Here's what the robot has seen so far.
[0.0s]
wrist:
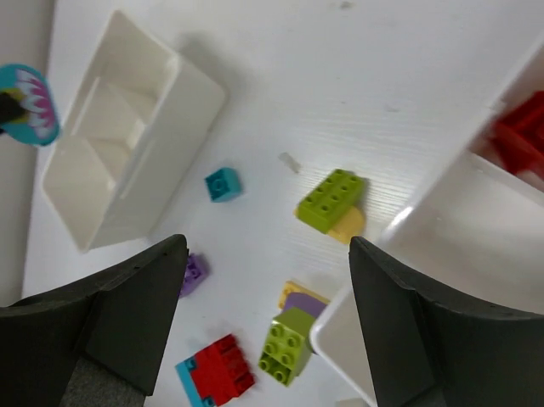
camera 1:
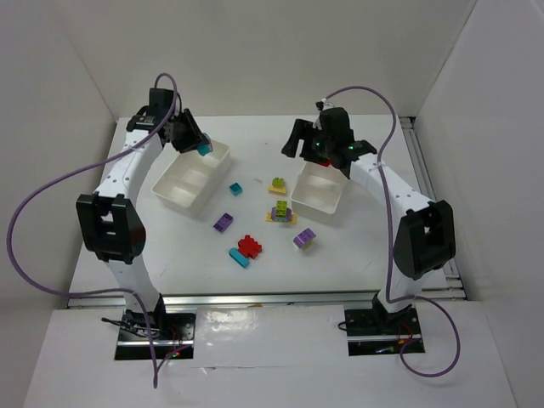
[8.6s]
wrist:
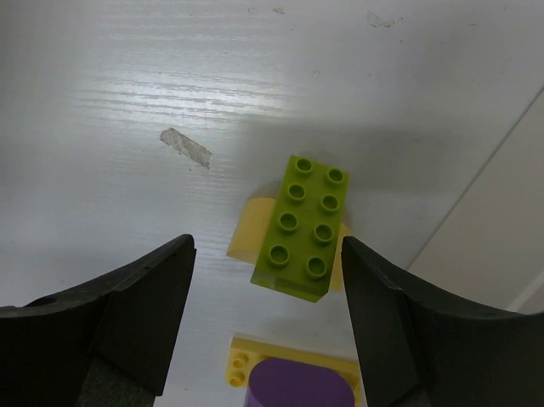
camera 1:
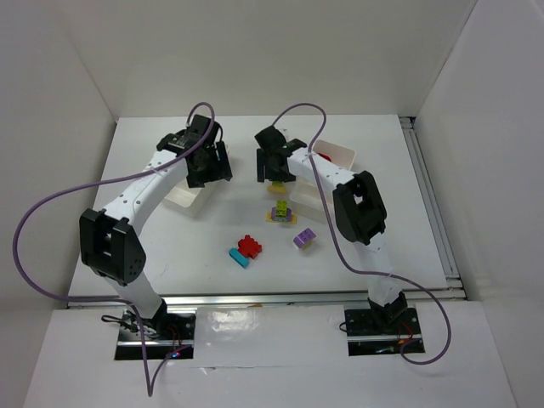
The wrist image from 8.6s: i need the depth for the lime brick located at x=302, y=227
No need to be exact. 0.15 m
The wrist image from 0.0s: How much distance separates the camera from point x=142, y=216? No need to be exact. 0.43 m
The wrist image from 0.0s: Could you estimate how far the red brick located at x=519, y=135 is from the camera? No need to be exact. 0.21 m
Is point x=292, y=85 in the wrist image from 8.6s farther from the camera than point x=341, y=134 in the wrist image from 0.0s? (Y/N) N
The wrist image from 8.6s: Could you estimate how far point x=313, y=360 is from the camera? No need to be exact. 0.22 m
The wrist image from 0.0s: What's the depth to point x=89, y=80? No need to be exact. 0.40 m
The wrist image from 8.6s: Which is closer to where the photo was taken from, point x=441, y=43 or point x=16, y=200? point x=441, y=43
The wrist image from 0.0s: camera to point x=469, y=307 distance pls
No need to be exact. 0.07 m
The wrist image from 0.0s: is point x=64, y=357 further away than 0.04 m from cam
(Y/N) Y
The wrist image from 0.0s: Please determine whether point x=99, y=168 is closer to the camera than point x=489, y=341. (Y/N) N
